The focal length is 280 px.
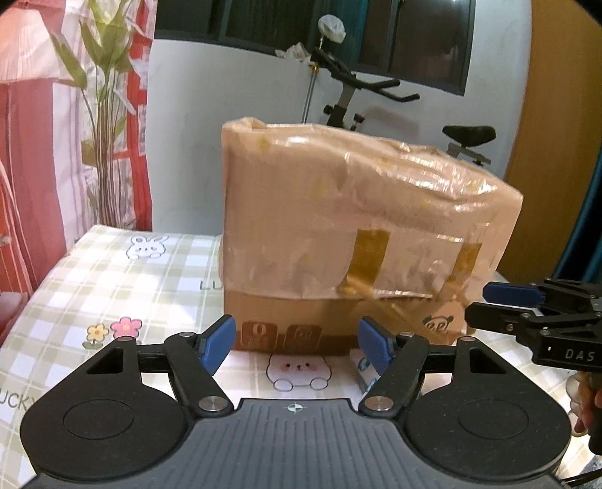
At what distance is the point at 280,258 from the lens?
0.746 feet

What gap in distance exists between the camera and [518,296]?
0.593ft

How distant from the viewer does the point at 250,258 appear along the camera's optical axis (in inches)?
8.87

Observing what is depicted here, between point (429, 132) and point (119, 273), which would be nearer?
point (119, 273)

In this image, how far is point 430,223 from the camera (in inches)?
8.60

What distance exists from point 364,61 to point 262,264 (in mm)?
1785

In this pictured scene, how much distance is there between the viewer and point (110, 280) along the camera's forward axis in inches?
13.70

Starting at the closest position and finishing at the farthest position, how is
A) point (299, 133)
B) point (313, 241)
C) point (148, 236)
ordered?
point (299, 133)
point (313, 241)
point (148, 236)

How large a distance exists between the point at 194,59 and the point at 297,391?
1218mm

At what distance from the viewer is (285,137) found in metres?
0.181

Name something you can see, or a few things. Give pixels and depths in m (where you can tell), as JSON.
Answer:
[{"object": "small blue-and-white packet", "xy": [365, 370]}, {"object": "table", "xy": [112, 271], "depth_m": 0.366}, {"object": "tall cardboard box", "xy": [349, 233], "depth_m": 0.219}]

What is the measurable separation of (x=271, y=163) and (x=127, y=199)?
61.7cm

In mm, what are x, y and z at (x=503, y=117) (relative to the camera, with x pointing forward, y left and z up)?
(954, -998, 656)

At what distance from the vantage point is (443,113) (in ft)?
3.764

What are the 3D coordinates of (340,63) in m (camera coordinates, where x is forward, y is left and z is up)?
(1.169, -0.224, 0.963)

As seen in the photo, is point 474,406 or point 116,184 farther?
point 116,184

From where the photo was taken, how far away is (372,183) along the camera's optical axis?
0.196m

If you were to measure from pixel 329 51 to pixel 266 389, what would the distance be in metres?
1.868
